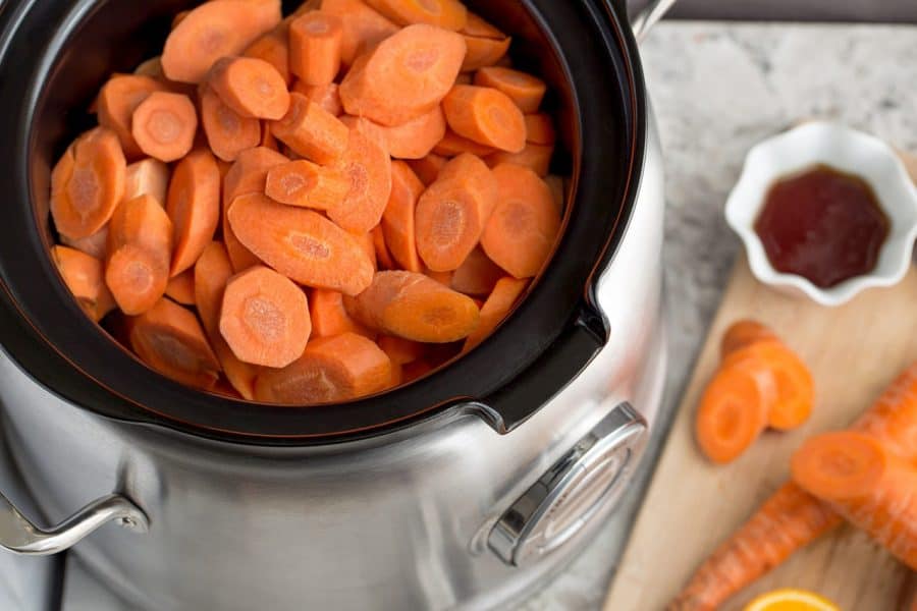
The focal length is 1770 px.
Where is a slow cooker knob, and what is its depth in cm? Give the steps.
Location: (572, 489)
Edge pixels: (500, 558), (643, 420)
Size in pixels = √((643 − 500)² + (558 − 420)²) = 199 px
Real size ≈ 7.6 cm
Distance from the camera = focal length × real size ÷ size in pixels = 1770 × 7.6 ÷ 199 = 67.6 cm
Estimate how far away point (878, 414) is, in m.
0.804
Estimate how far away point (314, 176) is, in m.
0.637
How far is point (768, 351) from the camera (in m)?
0.816
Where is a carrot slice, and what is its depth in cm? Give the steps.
Location: (301, 244)
Edge pixels: (230, 208), (371, 281)
Size in pixels = √((371 − 230)² + (281 − 208)²) = 159 px
Real size ≈ 5.7 cm
Distance from the camera = focal length × real size ÷ size in pixels = 1770 × 5.7 ÷ 159 = 63.5 cm
